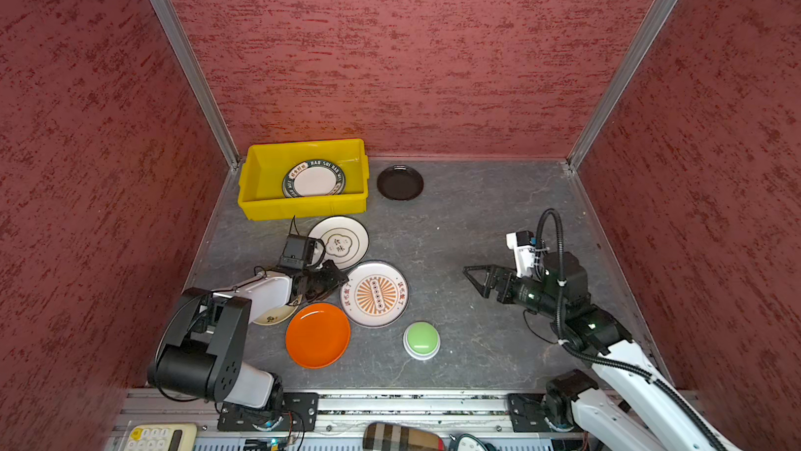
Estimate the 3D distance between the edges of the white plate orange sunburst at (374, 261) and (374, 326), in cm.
17.2
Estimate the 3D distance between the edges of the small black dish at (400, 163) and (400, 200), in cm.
12.4
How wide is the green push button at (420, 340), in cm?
9.1
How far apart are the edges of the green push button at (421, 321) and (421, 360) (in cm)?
8.8
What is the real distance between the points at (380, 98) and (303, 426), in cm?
85.6
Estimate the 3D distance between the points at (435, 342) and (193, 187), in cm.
79.2
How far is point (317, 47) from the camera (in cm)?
96.0
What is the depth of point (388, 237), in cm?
104.7
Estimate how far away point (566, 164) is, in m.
1.285
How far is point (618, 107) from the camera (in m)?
1.063
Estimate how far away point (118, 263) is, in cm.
74.0
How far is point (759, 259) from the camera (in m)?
0.654
